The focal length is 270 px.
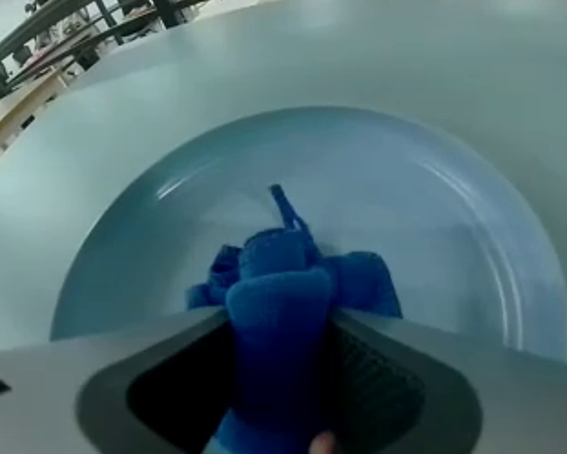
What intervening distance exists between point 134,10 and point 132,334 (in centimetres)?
375.7

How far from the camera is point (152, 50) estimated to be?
477mm

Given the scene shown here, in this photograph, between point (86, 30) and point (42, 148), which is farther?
point (86, 30)

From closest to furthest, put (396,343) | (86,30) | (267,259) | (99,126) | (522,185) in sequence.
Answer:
(396,343) < (267,259) < (522,185) < (99,126) < (86,30)

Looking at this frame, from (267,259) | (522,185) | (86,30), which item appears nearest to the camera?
(267,259)

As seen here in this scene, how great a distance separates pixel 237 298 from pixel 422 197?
0.109 m

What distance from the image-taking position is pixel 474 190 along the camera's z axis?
122 millimetres

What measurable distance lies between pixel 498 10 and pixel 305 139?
0.414 metres

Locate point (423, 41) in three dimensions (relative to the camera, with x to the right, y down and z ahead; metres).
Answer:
(0.169, -0.211, 0.251)

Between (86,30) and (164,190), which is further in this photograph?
(86,30)

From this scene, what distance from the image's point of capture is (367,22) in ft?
1.011

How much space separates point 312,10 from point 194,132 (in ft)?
1.156

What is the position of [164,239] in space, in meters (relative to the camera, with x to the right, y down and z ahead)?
(-0.077, 0.010, 0.173)

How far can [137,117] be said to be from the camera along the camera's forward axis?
302 mm

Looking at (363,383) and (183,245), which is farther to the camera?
(183,245)

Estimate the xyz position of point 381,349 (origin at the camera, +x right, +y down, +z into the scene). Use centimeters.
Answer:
(2.7, 3.5, 7.4)

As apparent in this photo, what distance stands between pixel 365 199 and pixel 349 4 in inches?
16.90

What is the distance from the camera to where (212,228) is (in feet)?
0.567

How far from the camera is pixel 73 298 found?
141mm

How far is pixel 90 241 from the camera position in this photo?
0.156 m

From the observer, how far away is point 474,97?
185 mm

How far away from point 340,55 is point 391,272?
0.257 metres

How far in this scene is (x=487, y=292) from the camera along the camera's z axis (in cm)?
11.0
